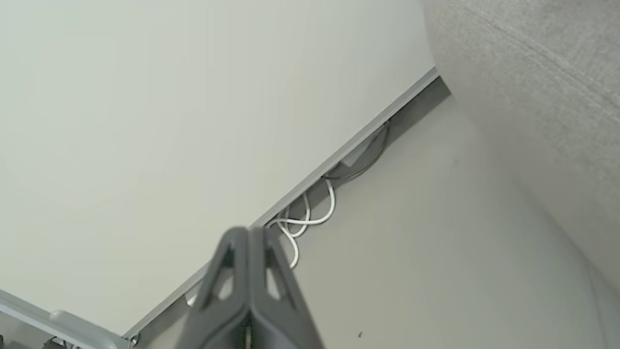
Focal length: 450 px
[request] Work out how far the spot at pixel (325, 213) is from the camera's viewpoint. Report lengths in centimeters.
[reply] 87.5
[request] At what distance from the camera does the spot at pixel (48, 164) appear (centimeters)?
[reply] 71.8
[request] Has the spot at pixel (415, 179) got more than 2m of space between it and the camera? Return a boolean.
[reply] false
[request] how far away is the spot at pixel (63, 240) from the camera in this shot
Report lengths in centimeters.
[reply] 80.1
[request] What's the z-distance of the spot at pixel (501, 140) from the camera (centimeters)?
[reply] 37.6
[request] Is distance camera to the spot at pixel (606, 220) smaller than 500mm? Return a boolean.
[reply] true
